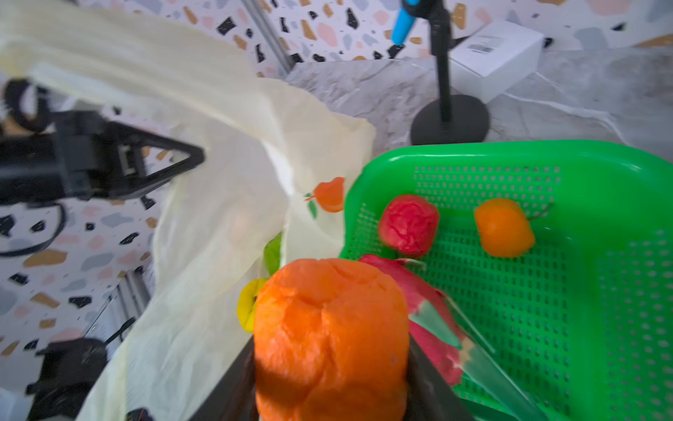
**Which side of the red fruit near [410, 220], right or left in the camera view, faces away from the yellow lemon? Answer in JSON.**
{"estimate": "right"}

**From the camera's view, would pushing the yellow lemon on its left side make it slide toward the red fruit near [410, 220]? Answer in JSON.**
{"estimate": "yes"}

**A scanner reads this picture one horizontal line at a time, beginning with the top line. Which of the red fruit near [410, 220] or the yellow lemon does it reach first? Answer in JSON.**
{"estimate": "the red fruit"}

**If a lamp at the camera lit two equally pale objects, which would get less light, the red fruit near [410, 220] or the wrinkled orange toy fruit near [330, 318]? Answer in JSON.**
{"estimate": "the red fruit"}

